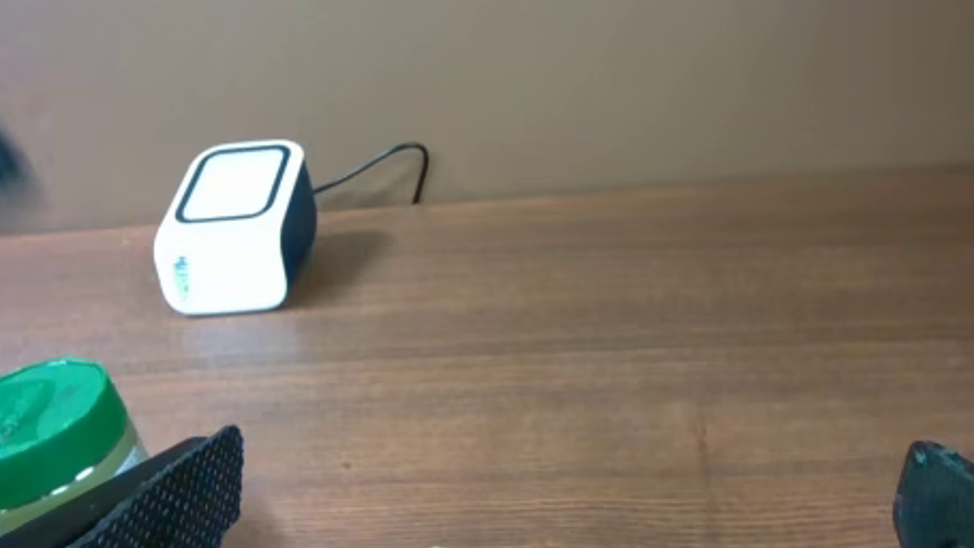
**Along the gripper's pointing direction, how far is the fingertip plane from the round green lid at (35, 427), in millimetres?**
135 millimetres

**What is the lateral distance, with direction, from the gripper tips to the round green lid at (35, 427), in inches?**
8.1 inches left

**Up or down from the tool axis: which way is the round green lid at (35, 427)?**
down

